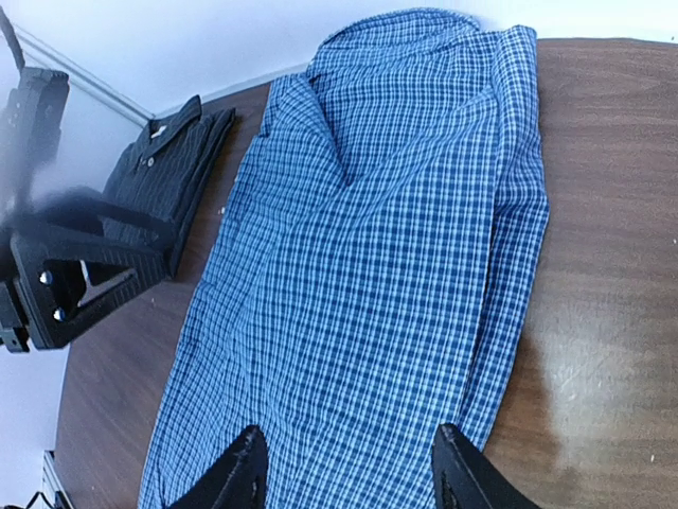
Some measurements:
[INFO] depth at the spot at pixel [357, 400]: 193 mm
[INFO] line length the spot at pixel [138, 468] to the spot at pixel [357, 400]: 314 mm
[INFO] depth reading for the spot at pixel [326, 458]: 190 mm
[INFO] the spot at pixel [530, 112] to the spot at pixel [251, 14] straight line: 326 mm
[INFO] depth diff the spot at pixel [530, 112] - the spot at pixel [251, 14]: -154 mm
